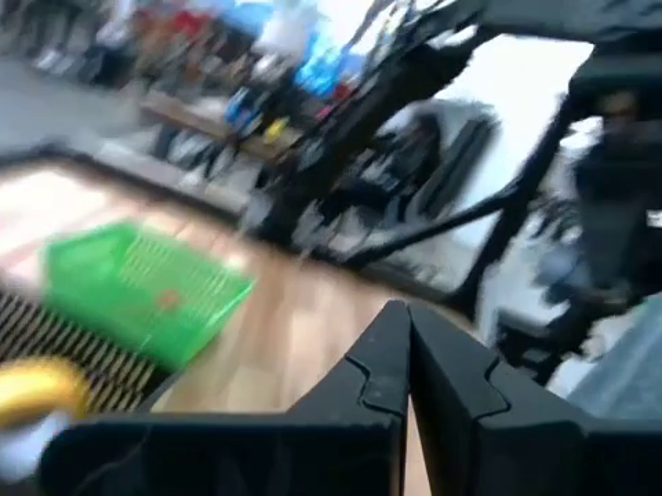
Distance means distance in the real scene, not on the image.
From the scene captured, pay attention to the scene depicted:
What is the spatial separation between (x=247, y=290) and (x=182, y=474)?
435 millimetres

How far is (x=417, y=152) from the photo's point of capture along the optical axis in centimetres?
246.4

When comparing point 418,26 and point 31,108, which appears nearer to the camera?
point 418,26

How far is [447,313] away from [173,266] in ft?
1.675

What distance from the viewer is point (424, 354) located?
81 mm

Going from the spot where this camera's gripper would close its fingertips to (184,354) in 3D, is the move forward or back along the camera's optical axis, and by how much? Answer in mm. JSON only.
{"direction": "forward", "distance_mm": 281}

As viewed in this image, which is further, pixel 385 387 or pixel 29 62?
pixel 29 62

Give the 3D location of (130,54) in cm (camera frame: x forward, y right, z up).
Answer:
(387.7, -167.9, 163.0)

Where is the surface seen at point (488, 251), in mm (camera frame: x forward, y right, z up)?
(810, 294, -7)

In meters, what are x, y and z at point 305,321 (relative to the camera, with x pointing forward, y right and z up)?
(0.566, -0.031, -0.093)

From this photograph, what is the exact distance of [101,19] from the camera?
12.737 feet

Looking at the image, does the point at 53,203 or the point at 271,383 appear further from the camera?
the point at 53,203

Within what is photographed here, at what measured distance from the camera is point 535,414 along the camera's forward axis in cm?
5.6

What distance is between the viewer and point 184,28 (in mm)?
3687

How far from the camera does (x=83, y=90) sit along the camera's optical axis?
415.9 centimetres

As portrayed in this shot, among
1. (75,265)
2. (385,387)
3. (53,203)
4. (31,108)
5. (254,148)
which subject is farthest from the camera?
(31,108)

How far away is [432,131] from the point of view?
2457 mm

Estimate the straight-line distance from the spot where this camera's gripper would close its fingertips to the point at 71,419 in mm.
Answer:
238

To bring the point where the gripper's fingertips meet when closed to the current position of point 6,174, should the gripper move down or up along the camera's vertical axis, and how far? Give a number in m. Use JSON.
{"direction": "up", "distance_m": 0.118}

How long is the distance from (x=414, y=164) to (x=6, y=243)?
222.5cm

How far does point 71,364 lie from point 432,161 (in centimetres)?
248.3

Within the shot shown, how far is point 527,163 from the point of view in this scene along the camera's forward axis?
30.04 inches

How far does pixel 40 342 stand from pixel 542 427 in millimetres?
360

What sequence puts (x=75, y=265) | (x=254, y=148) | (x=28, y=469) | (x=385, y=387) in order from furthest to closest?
(x=254, y=148)
(x=75, y=265)
(x=28, y=469)
(x=385, y=387)

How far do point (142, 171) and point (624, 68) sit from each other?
2.508ft

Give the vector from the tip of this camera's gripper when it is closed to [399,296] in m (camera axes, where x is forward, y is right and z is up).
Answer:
(0.687, 0.105, -0.068)

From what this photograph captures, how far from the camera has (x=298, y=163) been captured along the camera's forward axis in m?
0.711
